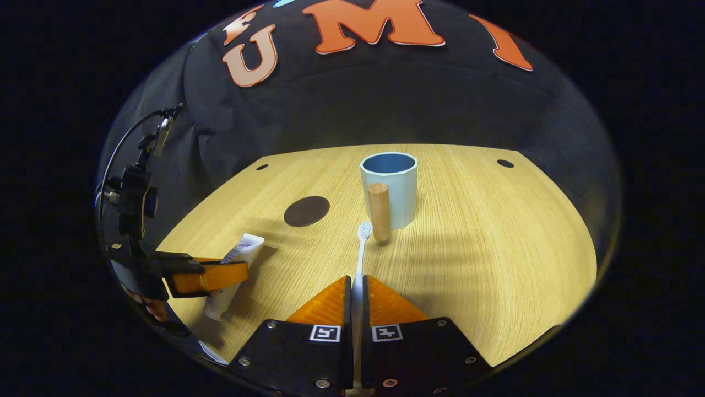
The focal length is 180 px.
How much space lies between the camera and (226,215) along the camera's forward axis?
380mm

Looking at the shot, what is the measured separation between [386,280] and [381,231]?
7.2cm

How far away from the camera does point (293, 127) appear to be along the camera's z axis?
22.26 inches

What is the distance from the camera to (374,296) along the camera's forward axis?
0.347 feet

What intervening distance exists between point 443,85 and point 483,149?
272 millimetres

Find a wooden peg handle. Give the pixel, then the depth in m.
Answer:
(379, 212), 0.206 m

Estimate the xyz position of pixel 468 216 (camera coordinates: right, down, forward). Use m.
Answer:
(0.192, 0.026, 0.250)

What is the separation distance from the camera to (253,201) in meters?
0.408

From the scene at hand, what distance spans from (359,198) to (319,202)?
8.1cm

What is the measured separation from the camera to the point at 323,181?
0.421m

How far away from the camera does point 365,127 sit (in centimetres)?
52.1

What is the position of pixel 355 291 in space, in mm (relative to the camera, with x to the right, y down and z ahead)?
(2, 77, 120)

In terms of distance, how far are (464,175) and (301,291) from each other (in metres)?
0.410

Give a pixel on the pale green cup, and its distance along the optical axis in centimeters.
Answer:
(394, 187), 20.9 centimeters

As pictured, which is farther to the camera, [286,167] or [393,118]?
[286,167]

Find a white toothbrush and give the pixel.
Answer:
(361, 248)

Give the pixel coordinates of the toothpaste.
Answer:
[250,246]

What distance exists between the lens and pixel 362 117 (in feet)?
1.614

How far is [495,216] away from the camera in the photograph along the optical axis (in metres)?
0.232

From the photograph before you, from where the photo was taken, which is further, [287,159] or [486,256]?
[287,159]

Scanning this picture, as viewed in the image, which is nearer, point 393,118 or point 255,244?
point 255,244
